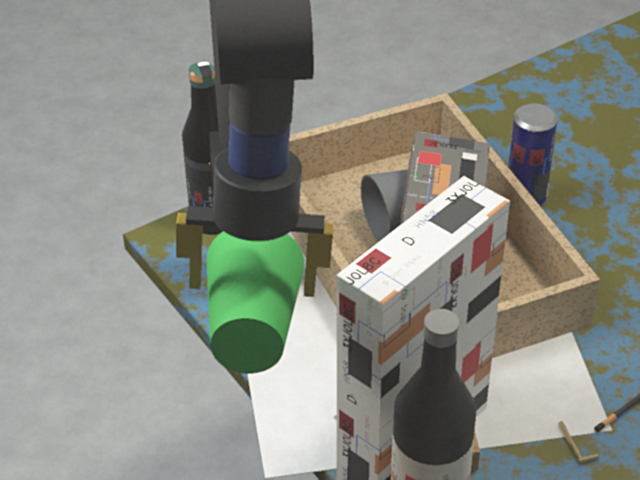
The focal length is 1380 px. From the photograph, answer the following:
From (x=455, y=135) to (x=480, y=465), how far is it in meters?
0.502

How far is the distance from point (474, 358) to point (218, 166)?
1.449 feet

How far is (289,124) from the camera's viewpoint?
42.15 inches

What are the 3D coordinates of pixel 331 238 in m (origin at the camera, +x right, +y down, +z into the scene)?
(0.009, -0.001, 1.135)

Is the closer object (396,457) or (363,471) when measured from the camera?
(396,457)

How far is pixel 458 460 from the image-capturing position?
1.274 meters

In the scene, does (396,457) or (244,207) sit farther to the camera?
(396,457)

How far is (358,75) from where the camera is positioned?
11.124 feet

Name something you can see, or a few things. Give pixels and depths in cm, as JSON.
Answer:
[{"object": "cup", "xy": [251, 300], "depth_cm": 114.0}, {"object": "hex key", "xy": [574, 446], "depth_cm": 146.5}]

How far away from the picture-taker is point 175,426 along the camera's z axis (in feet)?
8.466

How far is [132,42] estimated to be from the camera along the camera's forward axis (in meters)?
3.502

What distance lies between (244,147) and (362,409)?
0.362m

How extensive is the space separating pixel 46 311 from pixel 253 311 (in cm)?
174.9

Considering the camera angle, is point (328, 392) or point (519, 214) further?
point (519, 214)

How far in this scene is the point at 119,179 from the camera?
3107mm

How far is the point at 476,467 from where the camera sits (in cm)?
144.6

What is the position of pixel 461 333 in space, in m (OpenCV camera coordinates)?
(0.140, 0.092, 1.366)

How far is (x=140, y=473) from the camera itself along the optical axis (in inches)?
98.45
